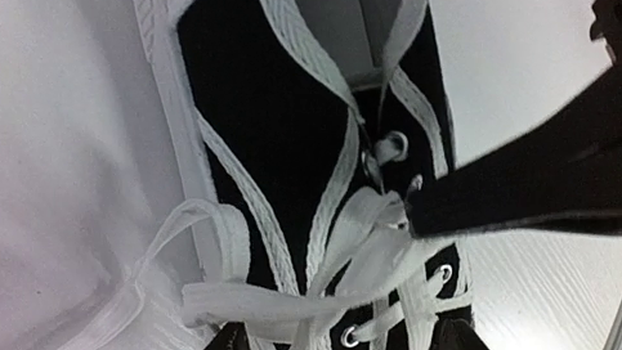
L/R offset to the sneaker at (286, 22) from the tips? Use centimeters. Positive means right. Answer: -1.4
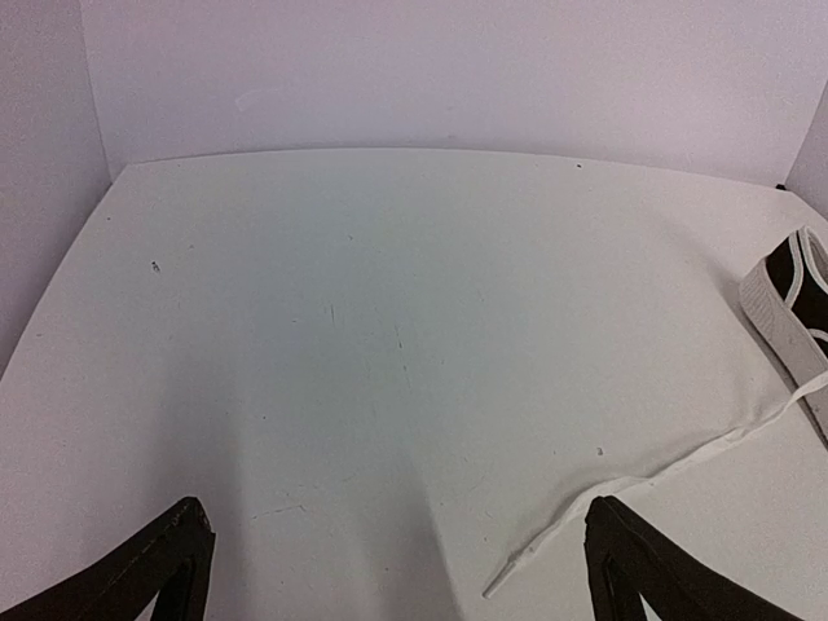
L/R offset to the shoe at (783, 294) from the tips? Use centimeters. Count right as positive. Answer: 30.0
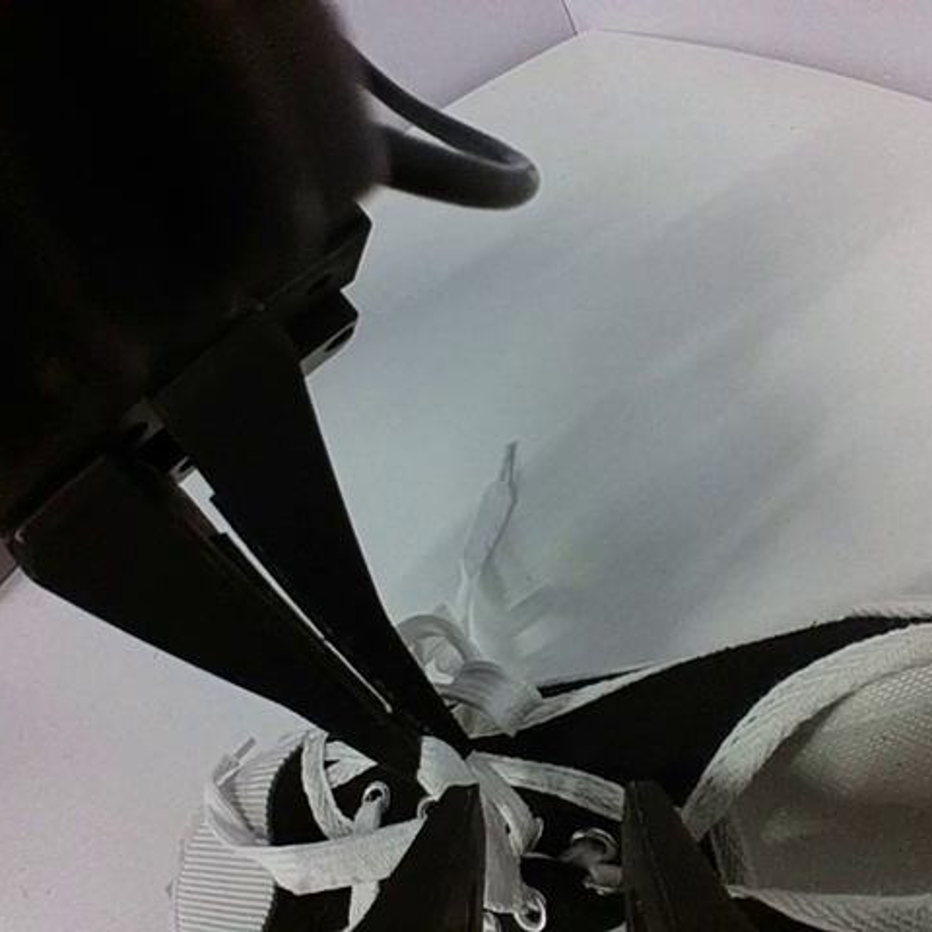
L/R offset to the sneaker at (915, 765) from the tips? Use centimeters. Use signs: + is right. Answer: 6.9
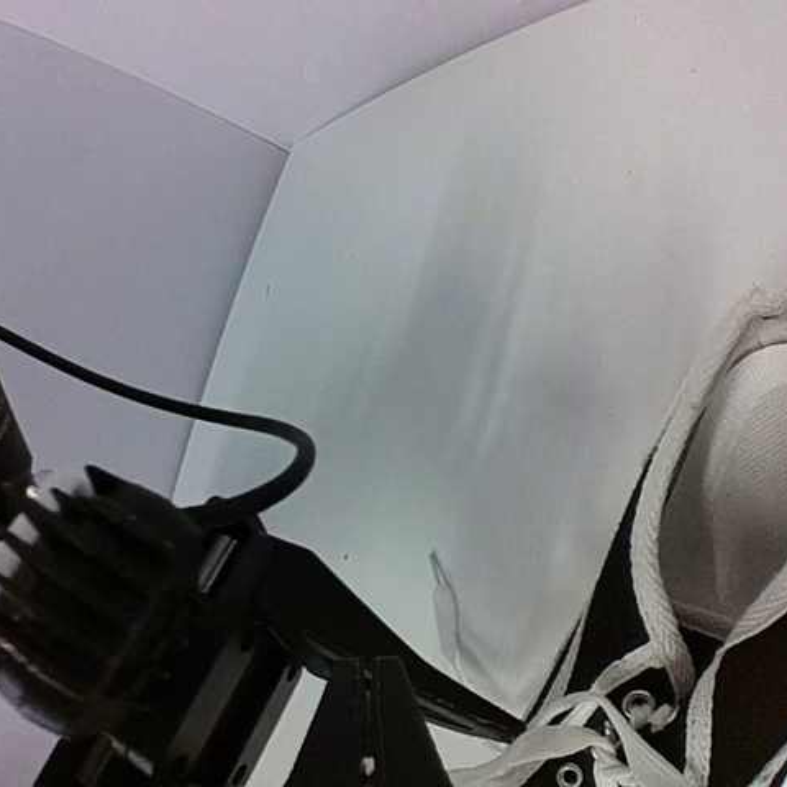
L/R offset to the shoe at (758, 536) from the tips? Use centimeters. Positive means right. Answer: 10.6
